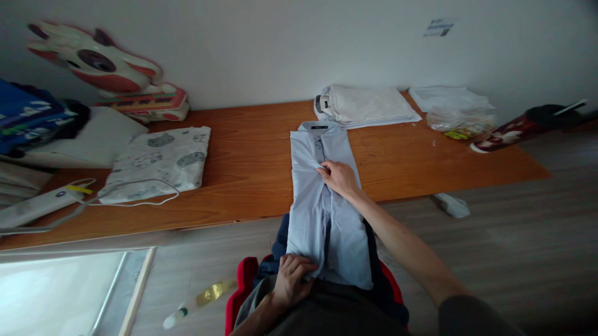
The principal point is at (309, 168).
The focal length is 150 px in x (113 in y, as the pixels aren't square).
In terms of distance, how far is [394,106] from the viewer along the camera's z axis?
551mm

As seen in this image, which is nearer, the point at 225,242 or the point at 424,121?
the point at 424,121

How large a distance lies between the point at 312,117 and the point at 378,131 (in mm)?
260

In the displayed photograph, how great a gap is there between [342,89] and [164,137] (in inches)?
27.55

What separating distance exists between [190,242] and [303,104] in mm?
1165

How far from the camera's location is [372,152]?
1.584 feet

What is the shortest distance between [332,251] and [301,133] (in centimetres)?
47.9

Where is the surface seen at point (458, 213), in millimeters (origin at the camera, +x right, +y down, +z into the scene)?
(885, 352, 861)

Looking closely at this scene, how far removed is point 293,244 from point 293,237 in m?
0.032

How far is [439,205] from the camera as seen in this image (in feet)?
2.905

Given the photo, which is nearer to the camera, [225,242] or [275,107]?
[275,107]

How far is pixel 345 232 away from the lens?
39.6 centimetres

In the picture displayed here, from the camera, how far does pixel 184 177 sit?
42.3 centimetres

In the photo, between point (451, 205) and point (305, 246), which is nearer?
point (305, 246)

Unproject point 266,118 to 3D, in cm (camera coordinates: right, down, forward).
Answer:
(-17.4, -26.2, 57.2)

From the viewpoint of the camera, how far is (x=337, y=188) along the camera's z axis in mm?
371

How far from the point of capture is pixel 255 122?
22.07 inches

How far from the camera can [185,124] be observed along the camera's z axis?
57.2cm

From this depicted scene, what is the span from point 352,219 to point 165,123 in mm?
829

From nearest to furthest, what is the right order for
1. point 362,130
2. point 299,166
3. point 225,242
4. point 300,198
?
point 300,198 → point 299,166 → point 362,130 → point 225,242

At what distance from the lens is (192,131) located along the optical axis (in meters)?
0.523

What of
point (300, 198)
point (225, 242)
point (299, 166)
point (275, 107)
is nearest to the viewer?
point (300, 198)

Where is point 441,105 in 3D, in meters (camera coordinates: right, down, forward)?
(0.462, -0.297, 0.510)
